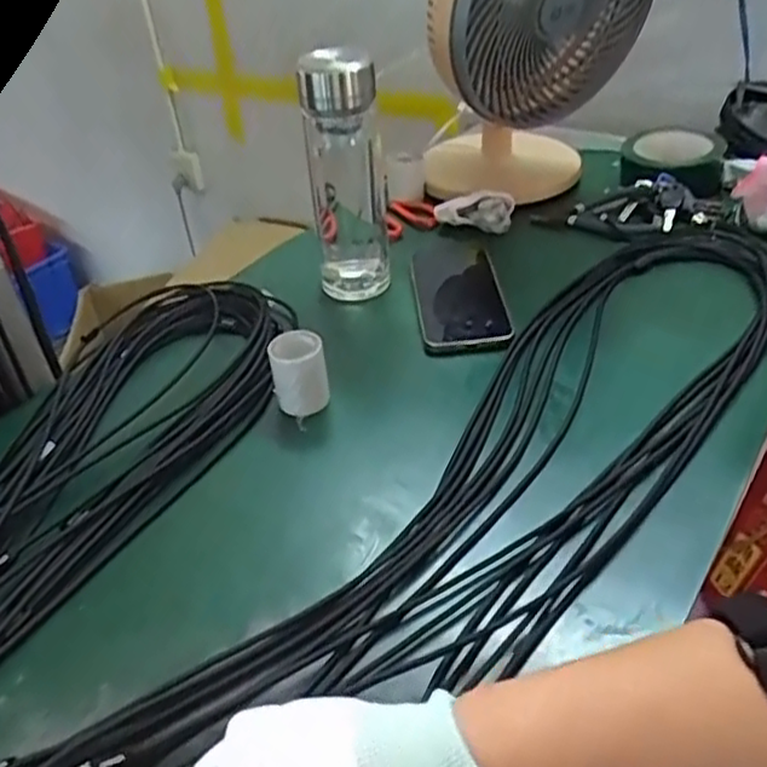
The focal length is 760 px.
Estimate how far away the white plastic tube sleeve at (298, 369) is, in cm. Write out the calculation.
Edge pixels: (290, 330), (306, 417)
Physical span ≈ 6.7 cm
Span in pixels = sqrt((306 - 290)^2 + (417 - 330)^2) = 88 px
Distance from the camera = focal length * physical span / span in pixels = 760 * 6.7 / 88 = 57.9 cm
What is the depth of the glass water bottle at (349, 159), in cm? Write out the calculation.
Edge pixels: (331, 47), (364, 300)
Physical span ≈ 23.1 cm
Span in pixels = sqrt((364 - 331)^2 + (300 - 47)^2) = 255 px
Distance from the camera = focal length * physical span / span in pixels = 760 * 23.1 / 255 = 68.8 cm
